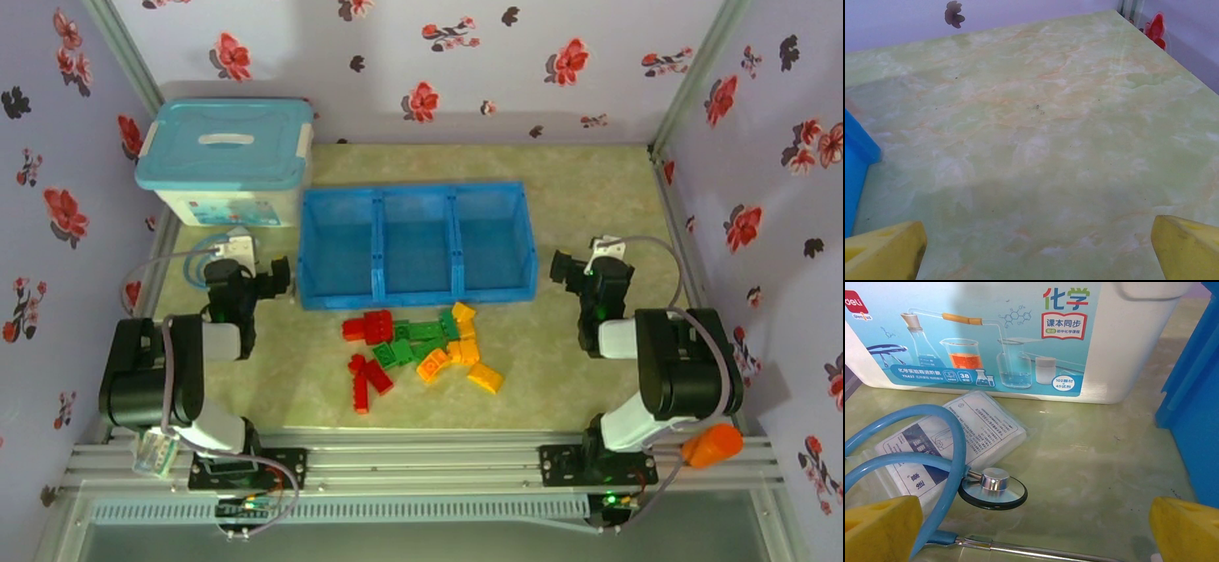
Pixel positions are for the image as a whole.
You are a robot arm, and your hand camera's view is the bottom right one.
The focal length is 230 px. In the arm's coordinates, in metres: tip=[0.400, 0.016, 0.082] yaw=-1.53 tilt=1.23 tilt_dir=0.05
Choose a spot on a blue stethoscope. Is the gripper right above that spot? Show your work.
Blue stethoscope: pixel (992, 486)
Going straight down, the gripper lands at: (1036, 539)
Error right in the image ≈ -0.028 m
Error up in the image ≈ 0.025 m
Image right, in the arm's axes = (cos(yaw), sin(yaw)) = (cos(-1.53), sin(-1.53)) = (0.041, -0.999)
Image up, in the arm's axes = (-sin(yaw), cos(yaw)) = (0.999, 0.041)
Move = error right × image right + error up × image up = -0.028 × (0.041, -0.999) + 0.025 × (0.999, 0.041) = (0.024, 0.029) m
Target = tip + move = (0.400, 0.016) + (0.024, 0.029) = (0.424, 0.045) m
Distance to move = √(0.024² + 0.029²) = 0.038 m
Lined up (within 0.02 m)? 0.038 ≥ 0.02, so no
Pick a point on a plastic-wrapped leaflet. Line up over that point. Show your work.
Plastic-wrapped leaflet: pixel (984, 429)
Going straight down, the gripper lands at: (1036, 539)
Error right in the image ≈ -0.041 m
Error up in the image ≈ 0.073 m
Image right, in the arm's axes = (cos(yaw), sin(yaw)) = (cos(-1.53), sin(-1.53)) = (0.041, -0.999)
Image up, in the arm's axes = (-sin(yaw), cos(yaw)) = (0.999, 0.041)
Move = error right × image right + error up × image up = -0.041 × (0.041, -0.999) + 0.073 × (0.999, 0.041) = (0.071, 0.044) m
Target = tip + move = (0.400, 0.016) + (0.071, 0.044) = (0.471, 0.060) m
Distance to move = √(0.071² + 0.044²) = 0.084 m
Already lined up (within 0.02 m)? 0.084 ≥ 0.02, so no
